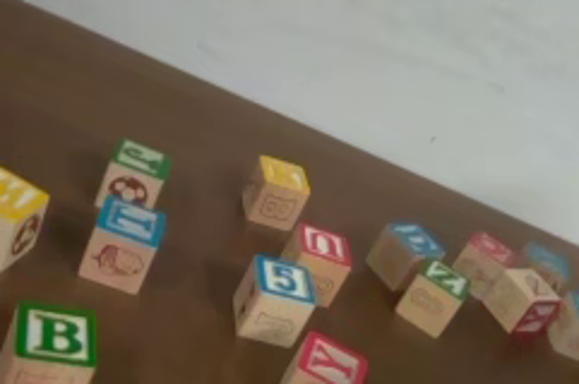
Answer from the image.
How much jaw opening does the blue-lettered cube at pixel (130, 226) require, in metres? 0.029 metres
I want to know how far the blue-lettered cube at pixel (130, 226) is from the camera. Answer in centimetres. 36.3 centimetres
